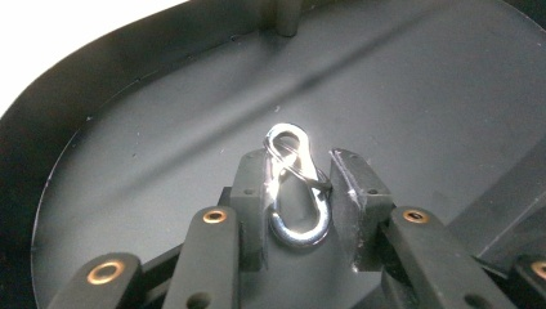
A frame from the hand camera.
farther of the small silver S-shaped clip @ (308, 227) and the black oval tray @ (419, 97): The black oval tray
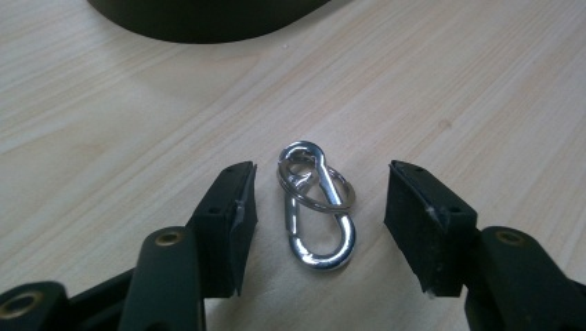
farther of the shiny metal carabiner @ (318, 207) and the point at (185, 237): The shiny metal carabiner @ (318, 207)
